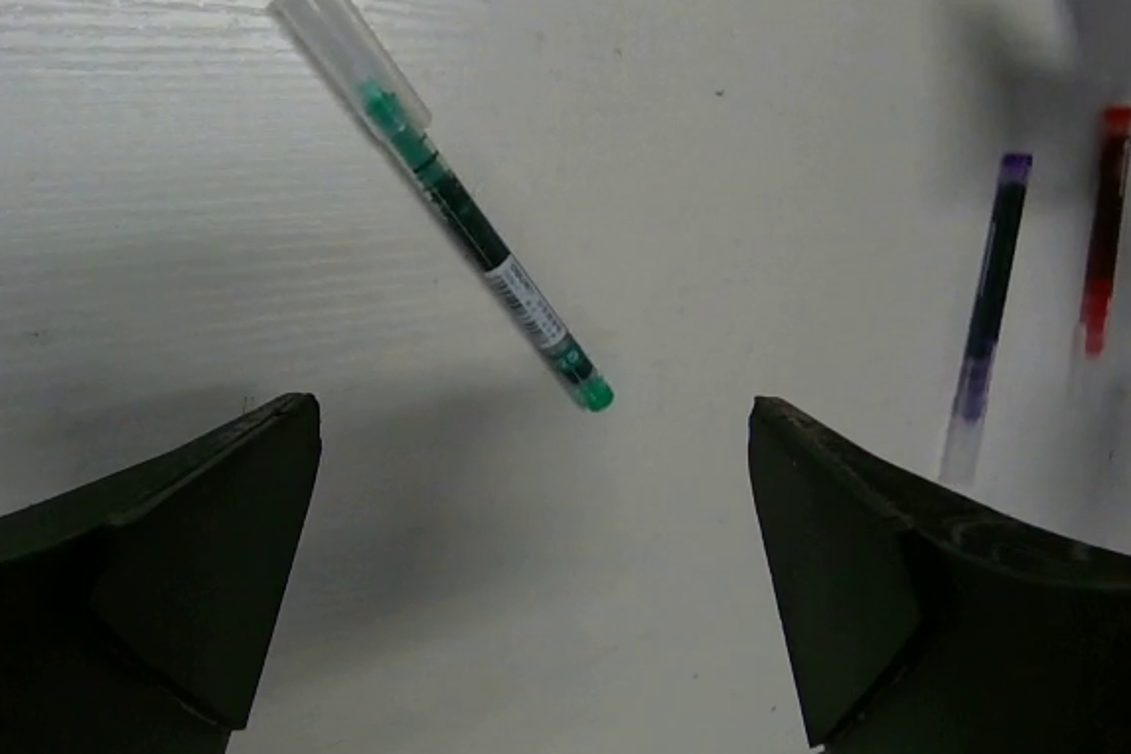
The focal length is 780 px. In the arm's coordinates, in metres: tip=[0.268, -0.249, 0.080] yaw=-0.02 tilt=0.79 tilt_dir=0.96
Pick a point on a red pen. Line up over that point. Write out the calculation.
Red pen: pixel (1118, 119)
Spot straight below the gripper: (410, 330)
Error right in the image ≈ 0.318 m
Error up in the image ≈ 0.058 m
Image right, in the arm's axes = (cos(yaw), sin(yaw)) = (cos(-0.02), sin(-0.02)) = (1.000, -0.020)
Image up, in the arm's axes = (-sin(yaw), cos(yaw)) = (0.020, 1.000)
Move = error right × image right + error up × image up = 0.318 × (1.000, -0.020) + 0.058 × (0.020, 1.000) = (0.319, 0.052) m
Target = tip + move = (0.268, -0.249) + (0.319, 0.052) = (0.587, -0.197) m
Length of the move = √(0.319² + 0.052²) = 0.323 m
Lined up already (within 0.02 m)? 0.323 ≥ 0.02, so no
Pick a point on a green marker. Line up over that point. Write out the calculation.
Green marker: pixel (316, 10)
Spot straight below the gripper: (410, 330)
Error right in the image ≈ -0.019 m
Error up in the image ≈ 0.081 m
Image right, in the arm's axes = (cos(yaw), sin(yaw)) = (cos(-0.02), sin(-0.02)) = (1.000, -0.020)
Image up, in the arm's axes = (-sin(yaw), cos(yaw)) = (0.020, 1.000)
Move = error right × image right + error up × image up = -0.019 × (1.000, -0.020) + 0.081 × (0.020, 1.000) = (-0.017, 0.081) m
Target = tip + move = (0.268, -0.249) + (-0.017, 0.081) = (0.251, -0.168) m
Length of the move = √((-0.017)² + 0.081²) = 0.083 m
Lined up already (within 0.02 m)? 0.083 ≥ 0.02, so no
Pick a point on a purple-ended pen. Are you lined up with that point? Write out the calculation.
Purple-ended pen: pixel (960, 454)
Spot straight below the gripper: (410, 330)
Error right in the image ≈ 0.243 m
Error up in the image ≈ -0.085 m
Image right, in the arm's axes = (cos(yaw), sin(yaw)) = (cos(-0.02), sin(-0.02)) = (1.000, -0.020)
Image up, in the arm's axes = (-sin(yaw), cos(yaw)) = (0.020, 1.000)
Move = error right × image right + error up × image up = 0.243 × (1.000, -0.020) + (-0.085) × (0.020, 1.000) = (0.241, -0.090) m
Target = tip + move = (0.268, -0.249) + (0.241, -0.090) = (0.509, -0.339) m
Length of the move = √(0.241² + (-0.090)²) = 0.257 m
Lined up (within 0.02 m)? 0.257 ≥ 0.02, so no
